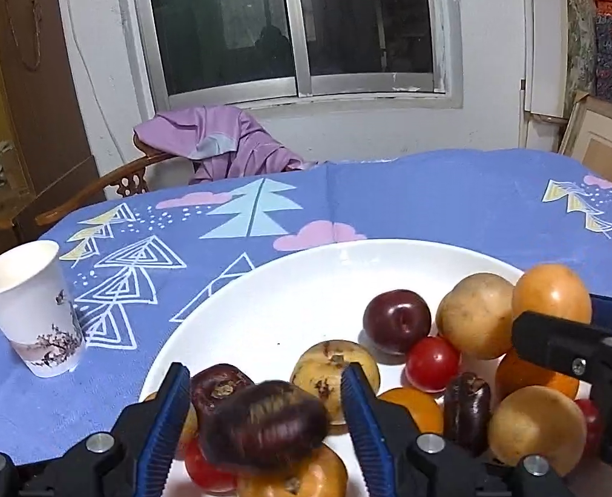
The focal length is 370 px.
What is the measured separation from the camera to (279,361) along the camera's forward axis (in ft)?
0.720

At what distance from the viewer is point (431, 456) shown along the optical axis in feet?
0.225

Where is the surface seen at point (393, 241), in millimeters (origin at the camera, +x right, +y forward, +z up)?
(65, 271, 6)

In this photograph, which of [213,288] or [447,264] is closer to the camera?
[447,264]

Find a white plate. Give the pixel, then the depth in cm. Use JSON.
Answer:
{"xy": [270, 299], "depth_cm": 24.7}

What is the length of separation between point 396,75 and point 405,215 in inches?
45.10

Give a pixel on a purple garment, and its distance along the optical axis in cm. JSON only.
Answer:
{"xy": [210, 142], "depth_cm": 96.0}

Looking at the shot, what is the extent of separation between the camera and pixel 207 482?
0.134m

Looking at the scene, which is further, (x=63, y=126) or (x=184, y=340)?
(x=63, y=126)

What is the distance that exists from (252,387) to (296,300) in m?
0.125

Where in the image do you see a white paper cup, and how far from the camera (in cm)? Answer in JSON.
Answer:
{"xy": [31, 309], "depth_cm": 18.8}

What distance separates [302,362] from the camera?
173 millimetres

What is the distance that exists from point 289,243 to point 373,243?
0.334ft

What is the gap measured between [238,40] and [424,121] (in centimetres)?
74.3

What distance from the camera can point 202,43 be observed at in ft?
3.985

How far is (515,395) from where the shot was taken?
0.122 m

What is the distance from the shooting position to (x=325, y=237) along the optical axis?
35.1cm

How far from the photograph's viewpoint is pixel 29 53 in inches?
29.85

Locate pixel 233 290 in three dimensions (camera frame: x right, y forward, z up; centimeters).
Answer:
(-4.7, 24.0, -2.8)

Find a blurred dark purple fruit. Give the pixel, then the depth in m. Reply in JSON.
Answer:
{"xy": [264, 424], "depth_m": 0.112}

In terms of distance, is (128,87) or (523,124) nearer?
(128,87)
